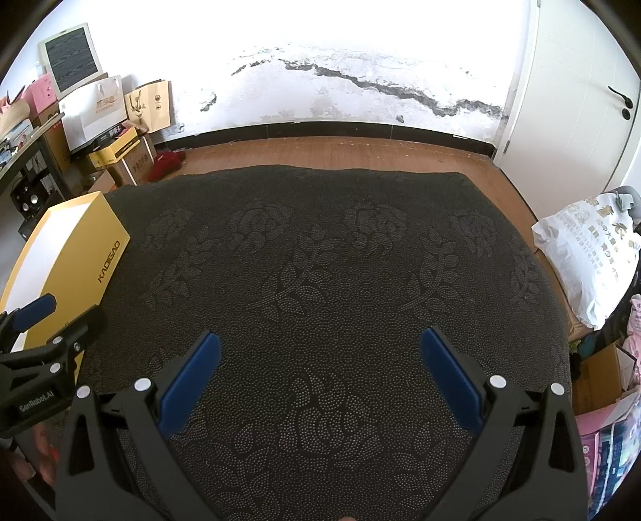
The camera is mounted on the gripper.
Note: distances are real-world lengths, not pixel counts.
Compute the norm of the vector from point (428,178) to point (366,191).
Roughly 136 millimetres.
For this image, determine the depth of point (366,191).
Roughly 368 millimetres.
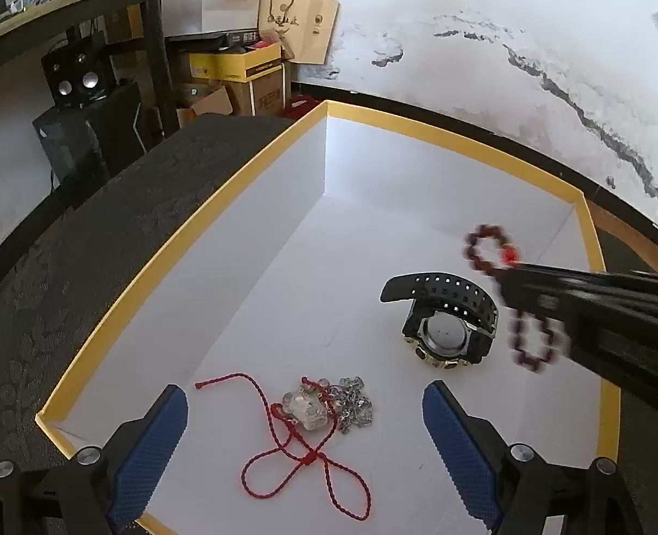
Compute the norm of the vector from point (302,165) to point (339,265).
Roughly 88 millimetres.
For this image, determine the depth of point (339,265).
Roughly 278 millimetres.
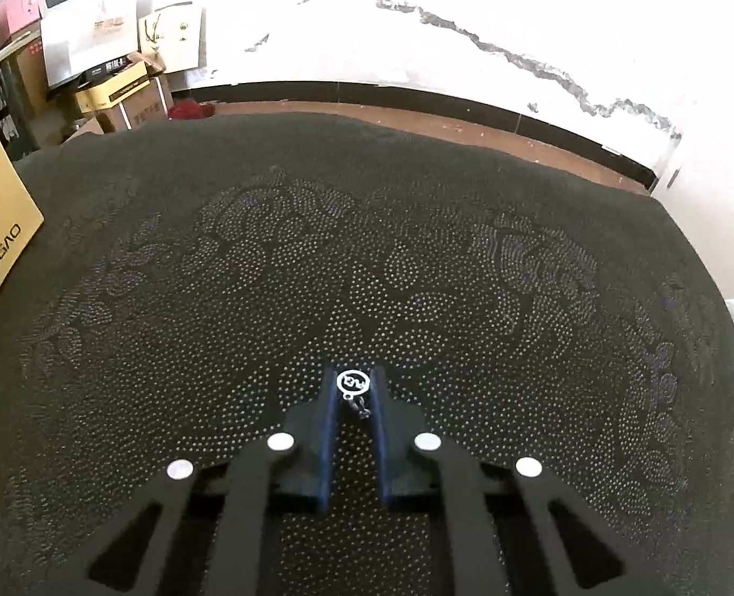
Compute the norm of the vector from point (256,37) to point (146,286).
Roughly 1445 millimetres.
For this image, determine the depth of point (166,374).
Roughly 122 millimetres.
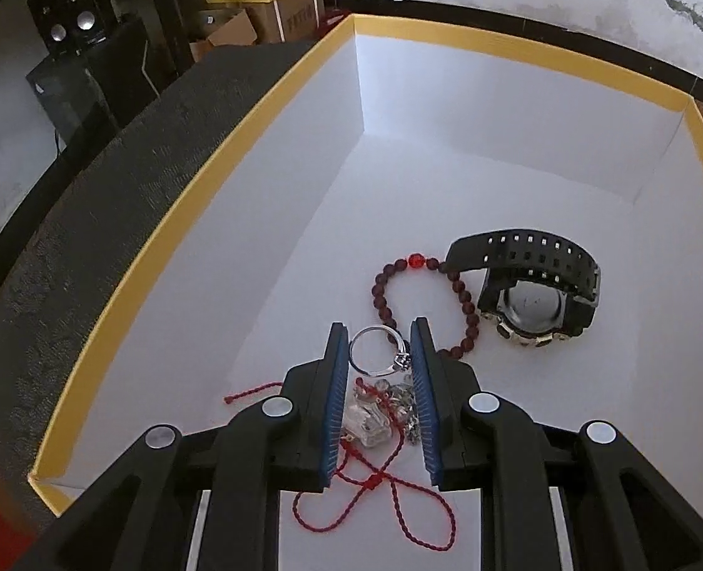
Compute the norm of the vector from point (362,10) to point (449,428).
Roughly 1664 millimetres.
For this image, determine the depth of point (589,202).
Roughly 237 millimetres.
